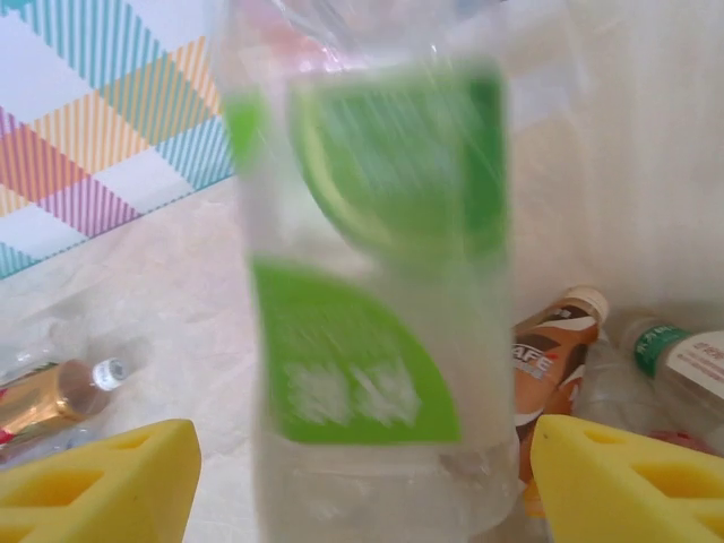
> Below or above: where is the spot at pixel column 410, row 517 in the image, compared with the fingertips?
below
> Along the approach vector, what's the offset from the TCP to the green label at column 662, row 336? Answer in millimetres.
158
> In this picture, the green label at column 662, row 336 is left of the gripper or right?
right
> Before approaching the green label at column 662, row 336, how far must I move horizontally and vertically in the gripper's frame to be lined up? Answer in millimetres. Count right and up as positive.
185, -82
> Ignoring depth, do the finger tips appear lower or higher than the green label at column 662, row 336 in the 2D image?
lower
